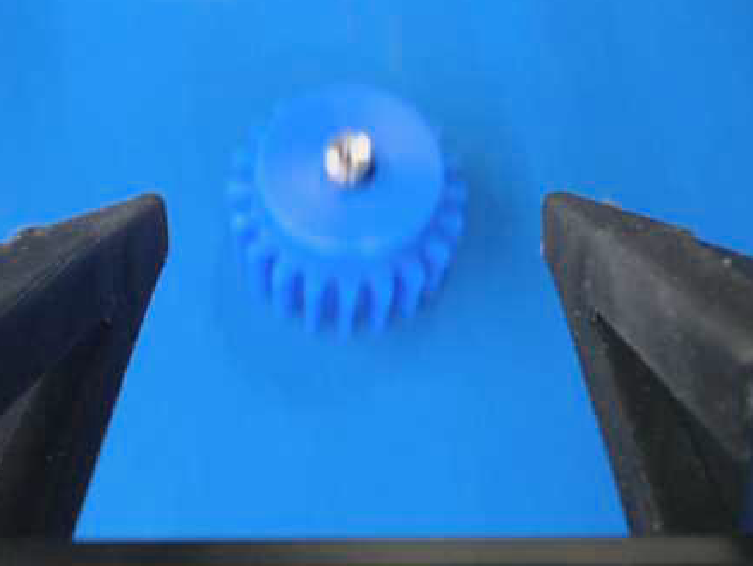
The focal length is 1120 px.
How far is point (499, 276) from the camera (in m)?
0.33
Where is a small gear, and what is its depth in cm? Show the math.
Position in the image: (346, 191)
Opposite edges: (310, 95), (386, 323)
Size in pixels = √((386 − 310)² + (323 − 95)²) = 240 px
Actual size ≈ 6.7 cm
Depth = focal length × actual size ÷ size in pixels = 1120 × 6.7 ÷ 240 = 31.3 cm
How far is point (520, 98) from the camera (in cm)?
35.5
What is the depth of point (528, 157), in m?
0.35
